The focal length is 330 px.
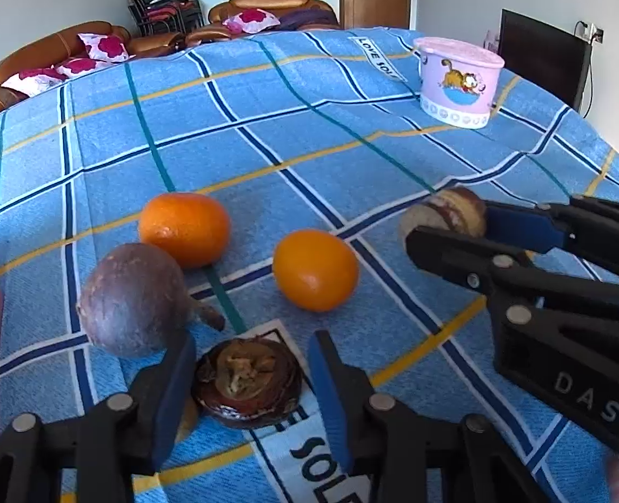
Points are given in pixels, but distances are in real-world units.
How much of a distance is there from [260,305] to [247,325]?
0.013m

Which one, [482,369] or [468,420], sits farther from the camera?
[482,369]

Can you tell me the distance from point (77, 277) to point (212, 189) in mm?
105

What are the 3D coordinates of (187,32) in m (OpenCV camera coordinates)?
(-1.224, -2.450, 2.882)

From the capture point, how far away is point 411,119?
1.014 feet

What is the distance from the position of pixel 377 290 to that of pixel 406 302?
1.6 cm

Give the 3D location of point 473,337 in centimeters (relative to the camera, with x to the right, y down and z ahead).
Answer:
(8.1, 4.0, 14.3)

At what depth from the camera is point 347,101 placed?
326 millimetres

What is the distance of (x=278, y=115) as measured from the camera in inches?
11.28

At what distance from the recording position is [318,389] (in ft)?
0.322

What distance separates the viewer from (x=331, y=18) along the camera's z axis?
2781mm

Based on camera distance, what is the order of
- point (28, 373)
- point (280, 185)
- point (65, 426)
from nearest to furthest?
point (65, 426), point (28, 373), point (280, 185)

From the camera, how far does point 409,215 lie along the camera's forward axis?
0.452ft

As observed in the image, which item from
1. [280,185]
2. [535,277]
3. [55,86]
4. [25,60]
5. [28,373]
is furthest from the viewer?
[25,60]

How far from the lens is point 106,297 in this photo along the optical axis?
10.1cm

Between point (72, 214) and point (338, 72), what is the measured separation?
1.017ft

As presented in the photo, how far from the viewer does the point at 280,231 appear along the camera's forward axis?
0.187 m

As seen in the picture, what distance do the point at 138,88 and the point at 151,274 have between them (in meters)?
0.262

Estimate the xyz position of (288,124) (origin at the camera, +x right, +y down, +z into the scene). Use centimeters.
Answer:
(-1.5, -11.2, 27.6)

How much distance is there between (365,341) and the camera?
142 mm

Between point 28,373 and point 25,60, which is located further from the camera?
point 25,60

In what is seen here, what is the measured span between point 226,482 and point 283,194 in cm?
16.6

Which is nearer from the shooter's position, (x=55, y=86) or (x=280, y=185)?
(x=280, y=185)
